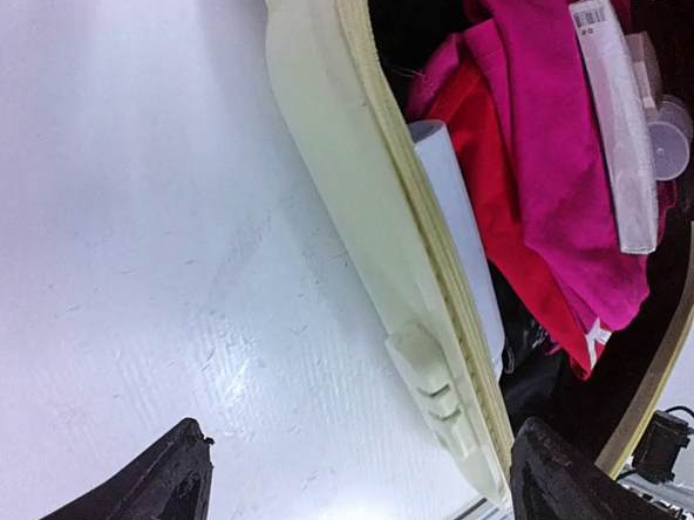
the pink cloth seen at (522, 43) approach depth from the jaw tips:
5 in.
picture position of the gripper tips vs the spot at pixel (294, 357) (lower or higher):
Lower.
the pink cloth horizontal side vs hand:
Right.
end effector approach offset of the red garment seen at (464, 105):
4 in.
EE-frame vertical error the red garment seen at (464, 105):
Up by 3 in.
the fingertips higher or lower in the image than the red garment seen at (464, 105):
Lower.
